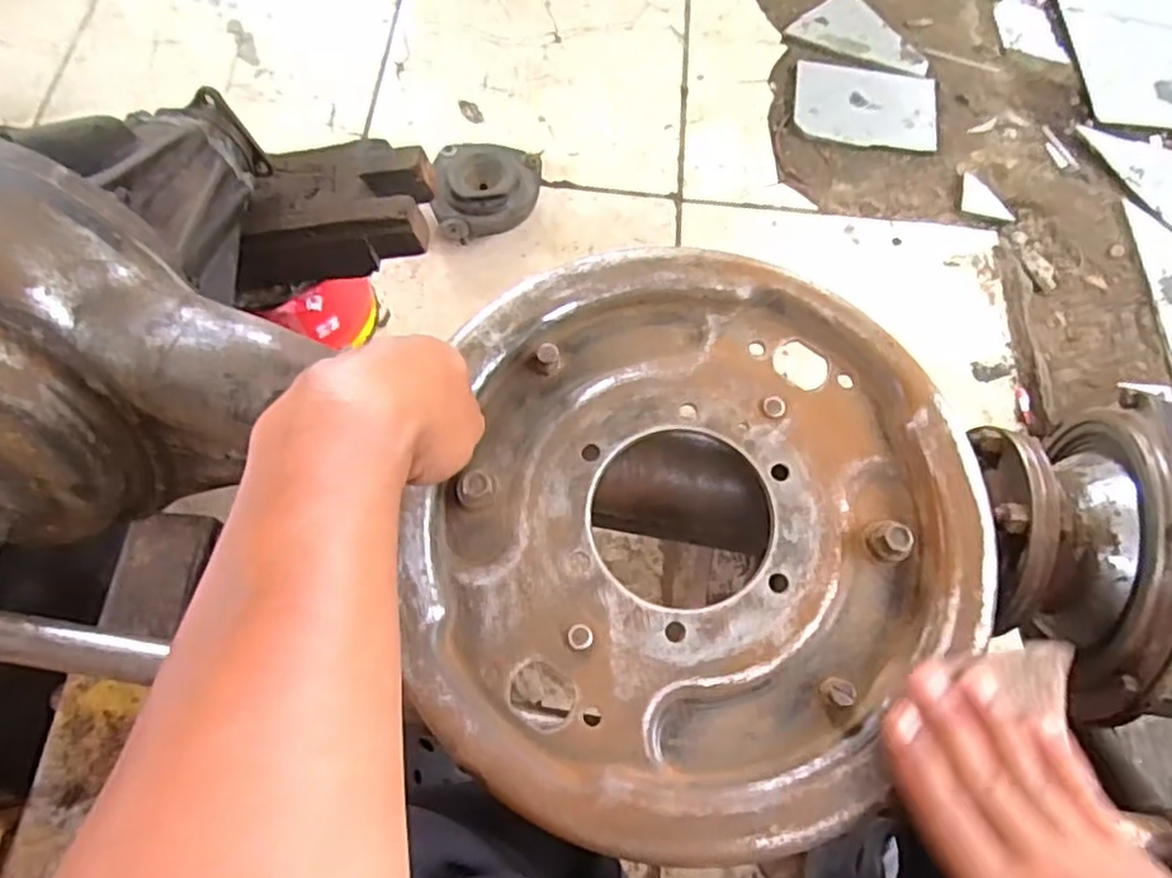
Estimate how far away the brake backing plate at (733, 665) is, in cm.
35.8
